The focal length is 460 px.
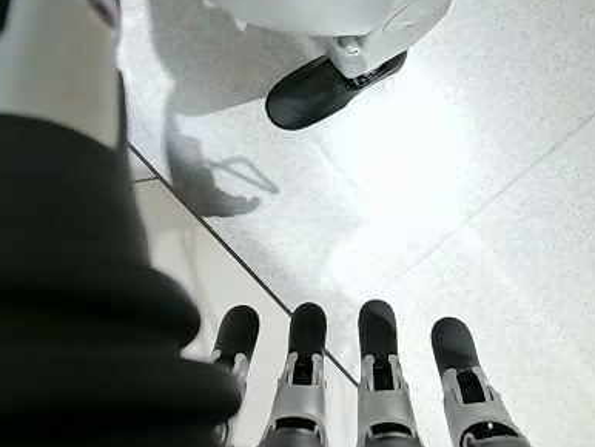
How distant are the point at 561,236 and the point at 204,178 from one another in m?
0.43

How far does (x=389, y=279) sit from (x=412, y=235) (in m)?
0.06

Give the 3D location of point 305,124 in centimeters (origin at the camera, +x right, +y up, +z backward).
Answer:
(1.0, 11.0, -51.8)

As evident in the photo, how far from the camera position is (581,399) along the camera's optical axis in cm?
54.6

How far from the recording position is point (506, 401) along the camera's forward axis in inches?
21.72

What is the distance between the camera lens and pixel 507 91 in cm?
50.8

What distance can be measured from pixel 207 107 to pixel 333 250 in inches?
8.65

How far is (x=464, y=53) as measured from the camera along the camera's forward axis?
1.659 ft

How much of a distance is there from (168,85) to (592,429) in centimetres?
66.7

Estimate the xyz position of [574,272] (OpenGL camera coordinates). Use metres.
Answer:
(0.330, -0.058, -0.529)

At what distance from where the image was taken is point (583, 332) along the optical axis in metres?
0.54

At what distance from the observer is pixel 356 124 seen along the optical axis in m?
0.53

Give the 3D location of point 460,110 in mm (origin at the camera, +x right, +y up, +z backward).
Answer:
(182, 126, -515)

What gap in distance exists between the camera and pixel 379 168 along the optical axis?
531mm

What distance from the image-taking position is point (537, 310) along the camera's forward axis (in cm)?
53.7

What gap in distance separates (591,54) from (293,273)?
40.7 centimetres

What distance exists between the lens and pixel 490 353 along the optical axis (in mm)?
547

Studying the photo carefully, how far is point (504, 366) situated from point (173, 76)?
0.52 m
